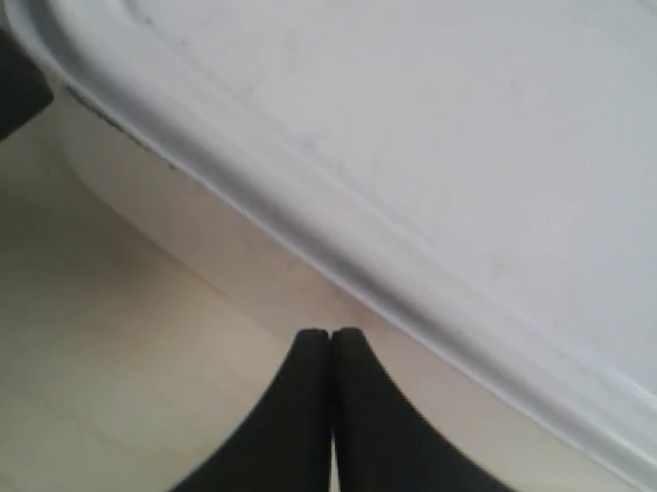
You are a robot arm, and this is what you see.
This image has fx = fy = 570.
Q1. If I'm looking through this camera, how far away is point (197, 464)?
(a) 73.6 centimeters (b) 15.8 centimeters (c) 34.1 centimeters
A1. (b) 15.8 centimeters

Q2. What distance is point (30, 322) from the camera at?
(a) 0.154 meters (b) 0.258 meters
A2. (a) 0.154 meters

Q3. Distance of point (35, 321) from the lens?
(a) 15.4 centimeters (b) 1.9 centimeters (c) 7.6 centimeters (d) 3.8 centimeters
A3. (a) 15.4 centimeters

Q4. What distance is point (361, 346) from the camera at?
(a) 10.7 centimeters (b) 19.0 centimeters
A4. (a) 10.7 centimeters

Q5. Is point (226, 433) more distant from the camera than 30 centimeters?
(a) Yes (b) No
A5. (b) No

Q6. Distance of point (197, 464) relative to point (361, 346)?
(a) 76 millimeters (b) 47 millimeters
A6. (a) 76 millimeters

